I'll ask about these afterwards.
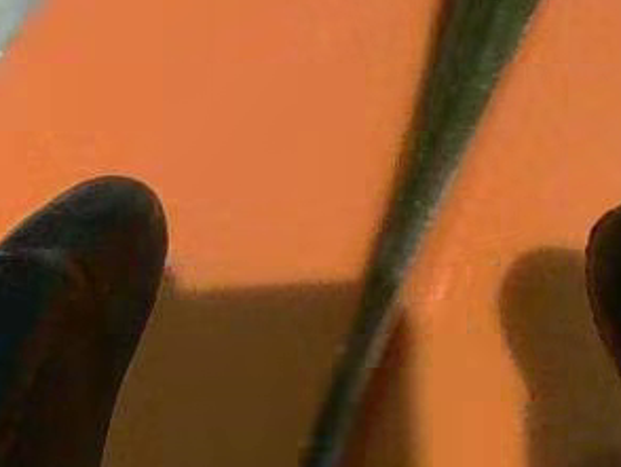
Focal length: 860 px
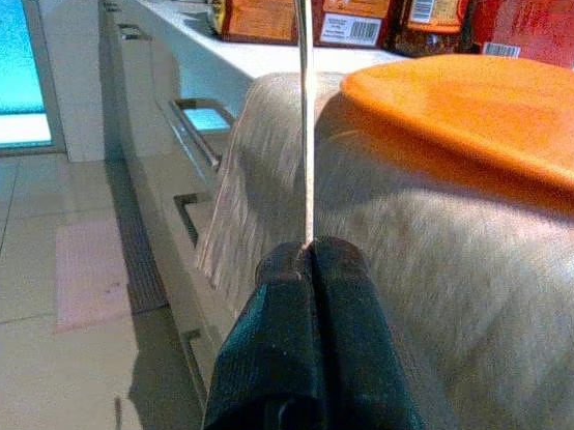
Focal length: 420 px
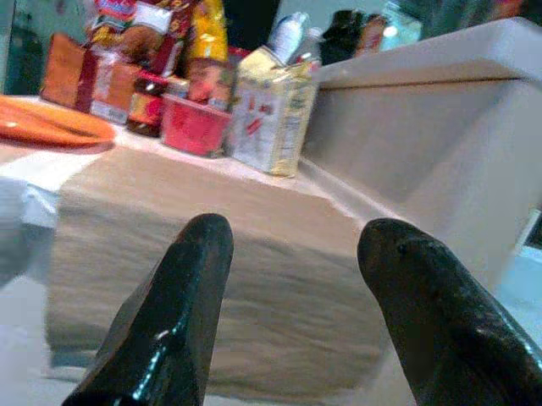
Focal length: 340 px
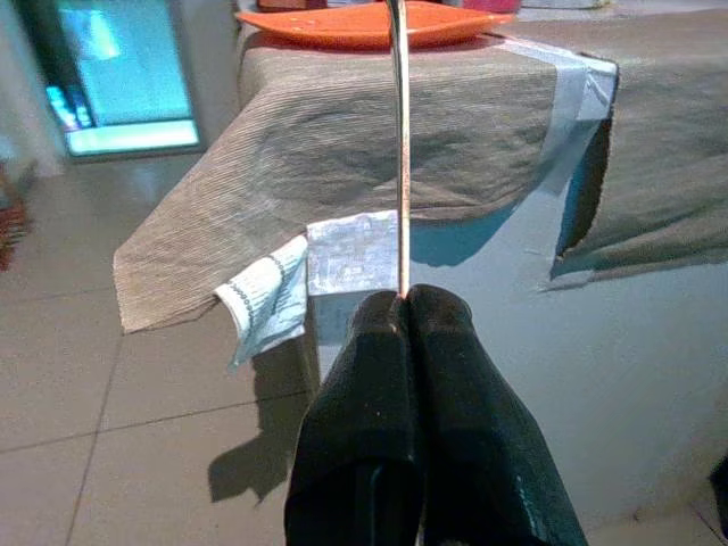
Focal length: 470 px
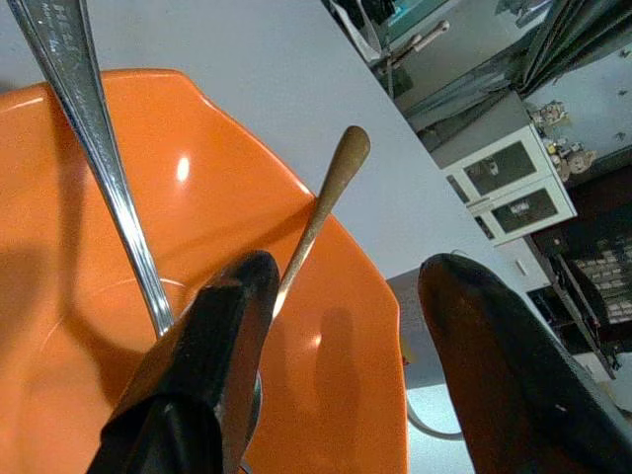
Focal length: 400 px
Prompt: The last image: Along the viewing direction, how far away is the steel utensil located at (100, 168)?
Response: The steel utensil located at (100, 168) is at a depth of 11.1 cm.

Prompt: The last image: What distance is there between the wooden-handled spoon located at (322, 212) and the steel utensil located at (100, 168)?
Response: A string stretched from the wooden-handled spoon located at (322, 212) to the steel utensil located at (100, 168) would measure 10.0 cm.

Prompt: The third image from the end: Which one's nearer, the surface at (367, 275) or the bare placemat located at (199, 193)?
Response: Between the bare placemat located at (199, 193) and the surface at (367, 275), the nearer to the camera turns out to be the surface at (367, 275).

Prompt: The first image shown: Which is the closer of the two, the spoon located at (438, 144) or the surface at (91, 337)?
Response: The spoon located at (438, 144) and the surface at (91, 337) differ in depth, and the closer of them is the surface at (91, 337).

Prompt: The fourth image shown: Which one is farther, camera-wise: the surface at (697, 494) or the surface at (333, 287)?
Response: In terms of distance to the camera, between the surface at (697, 494) and the surface at (333, 287) the larger belongs to the surface at (697, 494).

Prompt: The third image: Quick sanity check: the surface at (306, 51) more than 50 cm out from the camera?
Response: Yep.

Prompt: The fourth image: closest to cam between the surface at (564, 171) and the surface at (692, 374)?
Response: Looking at the surface at (564, 171) and the surface at (692, 374), what sits nearer the lens is the surface at (564, 171).

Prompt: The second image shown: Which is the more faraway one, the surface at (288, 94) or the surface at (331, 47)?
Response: Of the surface at (288, 94) and the surface at (331, 47), the more distant from the viewpoint is the surface at (331, 47).

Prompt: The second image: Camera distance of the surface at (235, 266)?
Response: The distance from the camera to the surface at (235, 266) is 27.2 cm.

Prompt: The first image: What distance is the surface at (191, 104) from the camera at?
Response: The distance between the camera and the surface at (191, 104) comes out to 14.8 cm.

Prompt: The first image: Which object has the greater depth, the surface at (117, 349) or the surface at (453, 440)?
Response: Depth comparison of the surface at (117, 349) and the surface at (453, 440): the farther is the surface at (453, 440).

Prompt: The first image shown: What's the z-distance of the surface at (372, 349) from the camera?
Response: Along the camera's viewing axis, the surface at (372, 349) is 12.5 cm out.

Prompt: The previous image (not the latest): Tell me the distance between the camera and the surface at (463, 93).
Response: Looking through the camera, the surface at (463, 93) is about 27.4 cm away.

